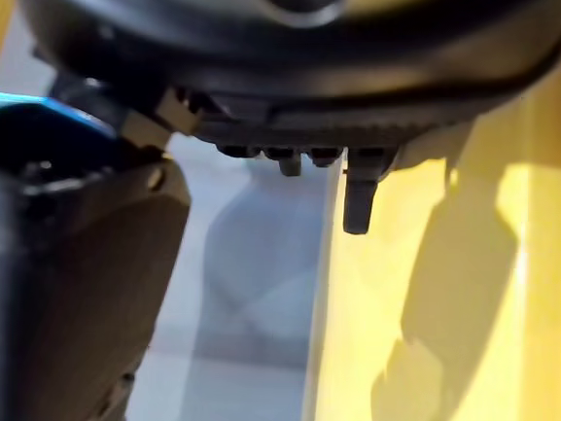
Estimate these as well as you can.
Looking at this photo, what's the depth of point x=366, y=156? 9.6 centimetres.
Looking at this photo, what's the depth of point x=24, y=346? 4.1 centimetres.
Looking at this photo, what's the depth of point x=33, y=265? 3.9 centimetres.
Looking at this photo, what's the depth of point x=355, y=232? 12.1 centimetres.
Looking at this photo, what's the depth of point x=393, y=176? 13.1 centimetres.
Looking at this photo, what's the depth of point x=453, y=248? 8.6 centimetres.
